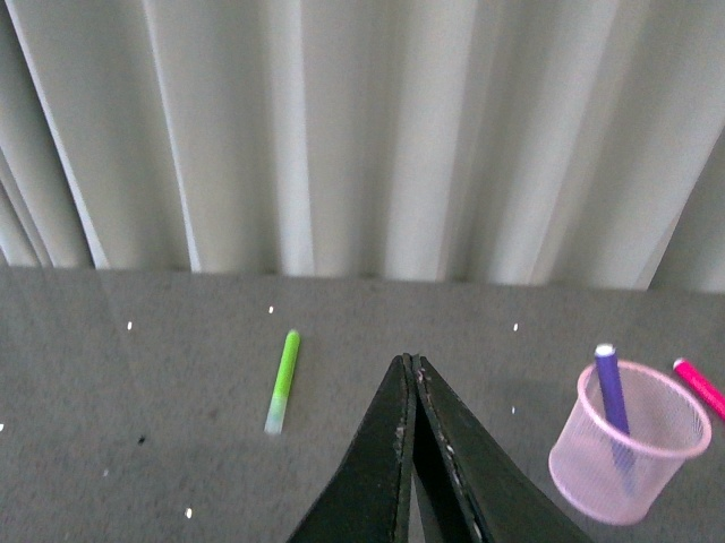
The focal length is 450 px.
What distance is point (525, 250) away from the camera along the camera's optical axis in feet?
2.041

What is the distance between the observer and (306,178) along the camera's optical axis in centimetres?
55.7

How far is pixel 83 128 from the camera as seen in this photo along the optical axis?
1.724 feet

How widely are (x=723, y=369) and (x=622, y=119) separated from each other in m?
0.320

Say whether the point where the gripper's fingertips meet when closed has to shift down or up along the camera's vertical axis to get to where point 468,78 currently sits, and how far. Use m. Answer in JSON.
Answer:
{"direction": "up", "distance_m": 0.240}

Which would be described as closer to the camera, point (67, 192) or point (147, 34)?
point (147, 34)

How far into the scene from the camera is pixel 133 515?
345mm

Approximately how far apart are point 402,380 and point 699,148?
2.034 feet

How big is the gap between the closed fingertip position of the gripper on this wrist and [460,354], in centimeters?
43.8

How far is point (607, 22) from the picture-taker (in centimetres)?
45.7

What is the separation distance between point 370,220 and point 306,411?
0.944 ft

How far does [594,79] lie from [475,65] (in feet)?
0.432

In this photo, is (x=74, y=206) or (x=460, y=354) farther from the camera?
(x=74, y=206)

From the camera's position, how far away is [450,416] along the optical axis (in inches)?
3.02

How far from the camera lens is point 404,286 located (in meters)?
0.638

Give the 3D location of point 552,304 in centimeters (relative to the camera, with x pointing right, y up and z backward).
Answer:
(26.0, -3.7, -61.6)

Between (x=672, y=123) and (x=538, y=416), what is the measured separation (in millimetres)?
385

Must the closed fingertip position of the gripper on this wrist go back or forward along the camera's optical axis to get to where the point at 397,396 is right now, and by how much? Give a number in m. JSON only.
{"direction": "back", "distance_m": 0.020}

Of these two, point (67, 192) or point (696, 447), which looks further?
point (67, 192)

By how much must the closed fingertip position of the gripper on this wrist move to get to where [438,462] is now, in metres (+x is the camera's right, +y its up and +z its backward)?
(0.003, -0.008, 0.031)

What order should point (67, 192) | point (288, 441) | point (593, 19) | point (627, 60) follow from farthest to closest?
point (67, 192), point (627, 60), point (593, 19), point (288, 441)

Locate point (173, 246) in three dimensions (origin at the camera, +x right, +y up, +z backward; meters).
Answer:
(-0.278, 0.048, -0.666)

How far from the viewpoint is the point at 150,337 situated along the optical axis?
522 mm

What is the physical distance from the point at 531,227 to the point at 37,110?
626mm

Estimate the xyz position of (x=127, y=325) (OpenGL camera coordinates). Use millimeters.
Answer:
(-281, -56, -538)

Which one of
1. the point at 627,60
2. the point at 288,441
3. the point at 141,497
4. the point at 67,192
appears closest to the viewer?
the point at 141,497

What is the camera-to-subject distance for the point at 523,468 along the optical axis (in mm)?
397
